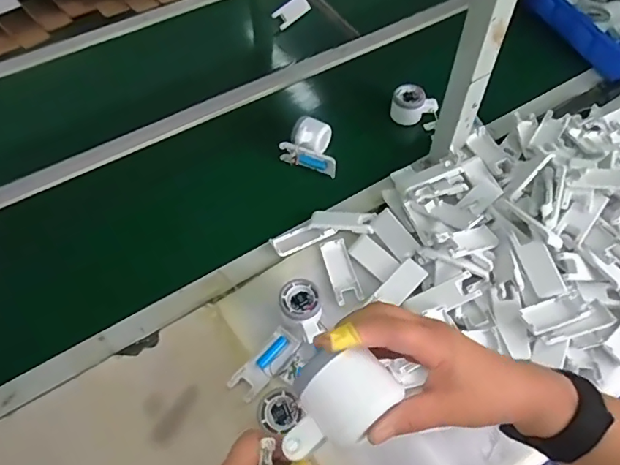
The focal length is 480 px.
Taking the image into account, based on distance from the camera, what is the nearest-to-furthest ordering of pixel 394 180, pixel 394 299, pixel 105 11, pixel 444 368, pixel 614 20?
pixel 444 368, pixel 394 299, pixel 394 180, pixel 614 20, pixel 105 11

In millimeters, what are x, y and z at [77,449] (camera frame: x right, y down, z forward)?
(-280, 261, 584)

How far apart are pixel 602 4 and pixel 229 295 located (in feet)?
2.984

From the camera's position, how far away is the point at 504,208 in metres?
0.701

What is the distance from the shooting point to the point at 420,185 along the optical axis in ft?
2.447

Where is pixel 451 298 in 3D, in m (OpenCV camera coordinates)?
(0.192, 0.090, 0.658)

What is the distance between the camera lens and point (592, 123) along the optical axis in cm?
83.7

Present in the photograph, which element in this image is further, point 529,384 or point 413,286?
point 413,286

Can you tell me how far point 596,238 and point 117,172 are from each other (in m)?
0.675

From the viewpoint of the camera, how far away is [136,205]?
675 mm

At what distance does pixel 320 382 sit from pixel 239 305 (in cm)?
39.9

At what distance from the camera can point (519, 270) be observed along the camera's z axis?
2.195 ft

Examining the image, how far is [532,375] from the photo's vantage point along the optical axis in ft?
1.106

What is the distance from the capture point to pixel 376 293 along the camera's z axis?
691 mm

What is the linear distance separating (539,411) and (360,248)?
42.4cm

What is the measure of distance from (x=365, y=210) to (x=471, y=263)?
192mm

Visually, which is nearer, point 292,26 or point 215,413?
point 215,413

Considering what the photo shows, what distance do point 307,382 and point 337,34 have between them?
88.6 centimetres

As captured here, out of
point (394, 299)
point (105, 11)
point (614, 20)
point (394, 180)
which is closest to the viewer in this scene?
point (394, 299)

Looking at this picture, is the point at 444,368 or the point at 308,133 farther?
the point at 308,133

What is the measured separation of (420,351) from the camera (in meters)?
0.312

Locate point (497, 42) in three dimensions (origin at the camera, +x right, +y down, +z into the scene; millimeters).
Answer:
(246, -249, 636)

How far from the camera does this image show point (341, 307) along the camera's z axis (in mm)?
690
